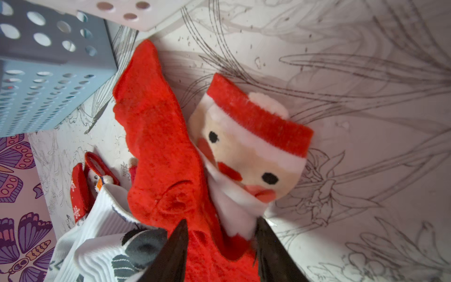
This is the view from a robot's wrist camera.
Q: In image terms, is the long red sock near (158,146) left of the end effector? True or false?
A: True
Q: up or down, tool frame, gripper line to the Santa-face sock near (251,151), how far
Answer in centimetres. Number only. Positive means up.
A: 4.5
Q: Along the direction of approach, how far does the long red sock near (158,146) lie ahead of the tips? Answer in centimetres. Number only.
A: 2.5
